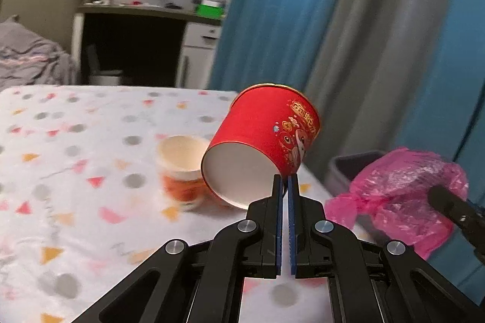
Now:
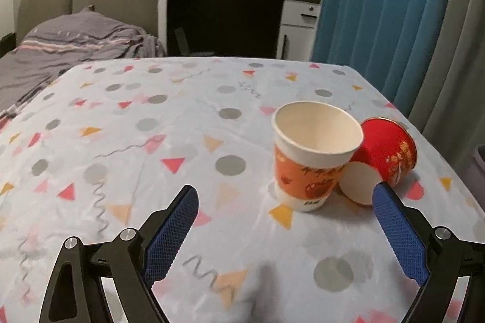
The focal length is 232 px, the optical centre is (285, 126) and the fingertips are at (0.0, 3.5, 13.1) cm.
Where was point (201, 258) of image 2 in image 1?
[121, 243]
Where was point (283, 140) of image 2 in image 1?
[166, 162]
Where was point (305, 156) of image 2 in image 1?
[177, 173]
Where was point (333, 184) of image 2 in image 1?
[200, 190]
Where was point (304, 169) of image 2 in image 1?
[179, 181]
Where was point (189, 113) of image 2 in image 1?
[103, 141]
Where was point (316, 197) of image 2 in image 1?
[190, 200]
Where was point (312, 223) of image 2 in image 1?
[191, 218]
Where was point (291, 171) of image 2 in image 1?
[173, 183]
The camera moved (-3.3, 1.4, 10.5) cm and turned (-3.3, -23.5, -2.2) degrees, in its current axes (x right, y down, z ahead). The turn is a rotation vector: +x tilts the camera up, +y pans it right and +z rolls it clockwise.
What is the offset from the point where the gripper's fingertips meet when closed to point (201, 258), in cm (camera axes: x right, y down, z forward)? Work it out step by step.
Match in image 1: (121, 243)
Lens distortion: too large to triangulate
Estimated depth ≈ 14.7 cm
Right of the camera ≈ -6.4 cm
Down from the camera ≈ 10.1 cm
From the fingertips = (right, down, depth) − fingertips = (-6.4, 10.1, 14.7) − (0.0, 3.5, 13.1) = (-6.4, 6.6, 1.6) cm
Between the fingers? no
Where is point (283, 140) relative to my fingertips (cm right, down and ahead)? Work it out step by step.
Match in image 1: (166, 162)
Lens distortion: too large to triangulate
Estimated depth ≈ 16.1 cm
Right of the camera = (x − centre x) × depth / focal length = (283 − 285) × 16.1 / 232 = -0.1 cm
Down from the camera = (y − centre y) × depth / focal length = (140 − 126) × 16.1 / 232 = 1.0 cm
From the fingertips = (right, down, depth) − fingertips = (-0.1, 1.0, 16.1) − (0.0, 3.5, 13.1) = (-0.1, -2.5, 3.0) cm
Between the fingers? no
